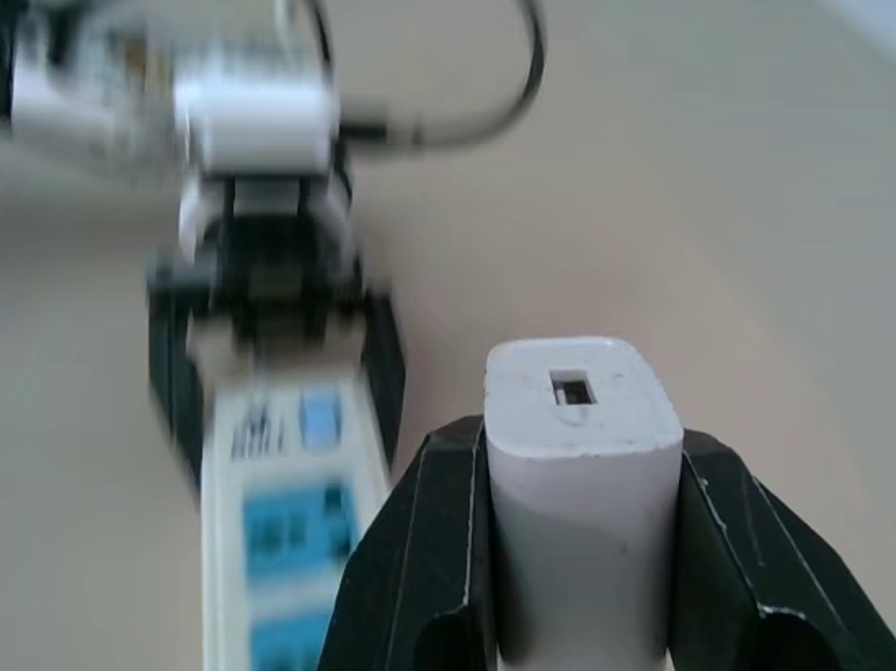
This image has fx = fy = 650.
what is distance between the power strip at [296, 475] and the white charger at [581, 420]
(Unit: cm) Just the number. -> 14.2
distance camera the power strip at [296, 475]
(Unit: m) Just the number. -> 0.193
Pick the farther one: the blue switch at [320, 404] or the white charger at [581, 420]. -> blue switch
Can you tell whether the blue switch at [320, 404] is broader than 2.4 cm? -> No
